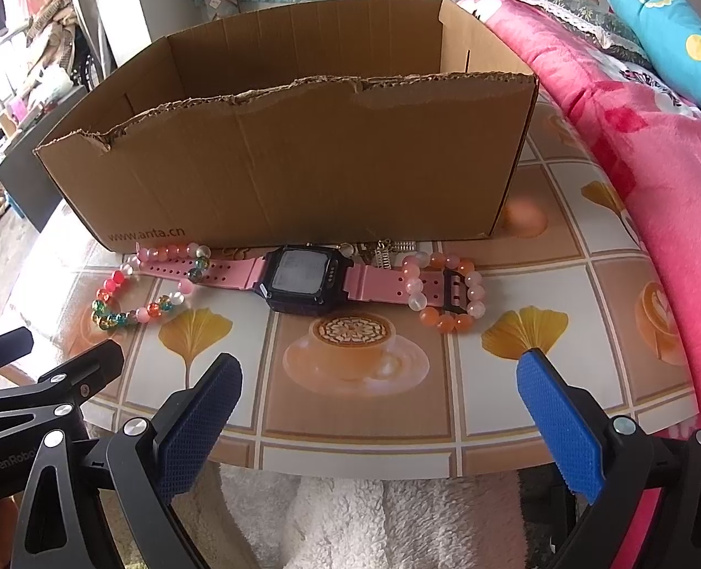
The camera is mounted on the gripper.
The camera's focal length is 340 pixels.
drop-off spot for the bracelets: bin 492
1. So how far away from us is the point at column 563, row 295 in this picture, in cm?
17.4
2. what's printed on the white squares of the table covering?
yellow fan-shaped leaves
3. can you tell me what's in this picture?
a pink-strapped watch and some beaded bracelets lie on a patterned table in front of an open cardboard box, with gripper jaws showing at the bottom.
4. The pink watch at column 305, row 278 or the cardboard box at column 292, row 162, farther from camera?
pink watch
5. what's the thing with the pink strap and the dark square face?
it's a wristwatch.
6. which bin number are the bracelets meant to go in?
bin 492
